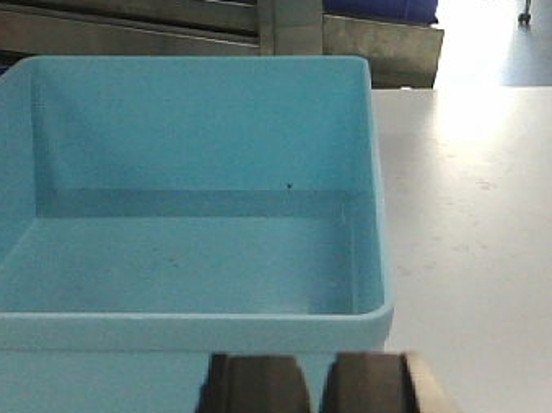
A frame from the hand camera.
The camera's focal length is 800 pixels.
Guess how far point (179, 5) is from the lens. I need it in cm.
81.4cm

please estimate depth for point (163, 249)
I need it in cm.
53.0cm

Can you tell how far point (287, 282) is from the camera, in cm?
49.3cm

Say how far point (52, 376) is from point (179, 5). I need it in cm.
57.6cm

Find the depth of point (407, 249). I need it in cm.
53.1cm

